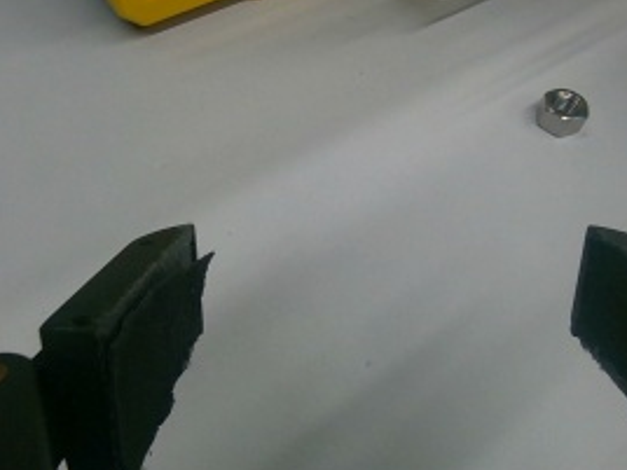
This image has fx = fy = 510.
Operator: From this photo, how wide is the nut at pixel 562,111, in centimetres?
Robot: It measures about 2.2 centimetres.
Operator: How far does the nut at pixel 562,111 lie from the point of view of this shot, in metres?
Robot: It's roughly 0.249 metres from the lens.
